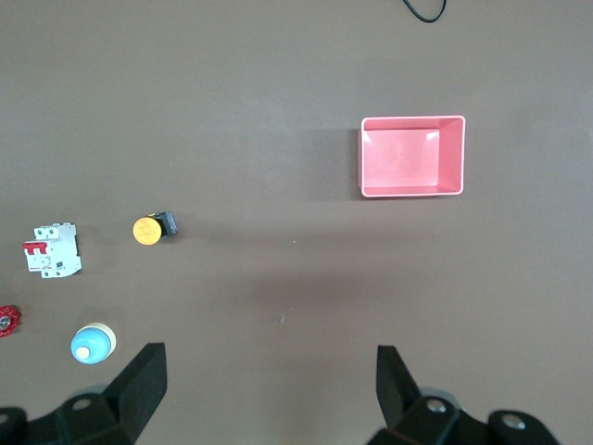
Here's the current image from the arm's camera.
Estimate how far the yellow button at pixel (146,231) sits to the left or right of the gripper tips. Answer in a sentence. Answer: The lateral move that lines the hand up with the yellow button at pixel (146,231) is 19.6 cm left.
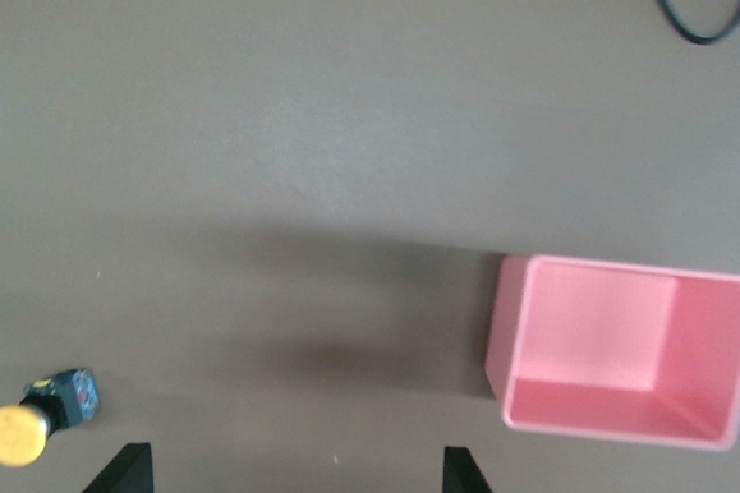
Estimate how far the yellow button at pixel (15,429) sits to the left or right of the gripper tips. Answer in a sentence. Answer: The lateral move that lines the hand up with the yellow button at pixel (15,429) is 18.5 cm left.
